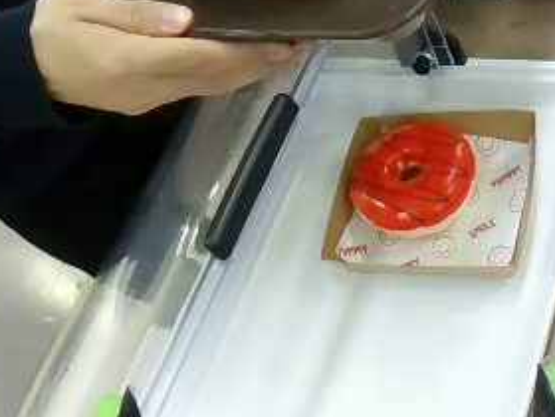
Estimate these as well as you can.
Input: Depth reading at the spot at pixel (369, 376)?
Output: 47.3 centimetres
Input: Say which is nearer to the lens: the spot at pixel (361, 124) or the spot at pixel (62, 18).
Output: the spot at pixel (62, 18)
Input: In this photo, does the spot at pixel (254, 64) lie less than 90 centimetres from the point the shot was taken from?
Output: yes
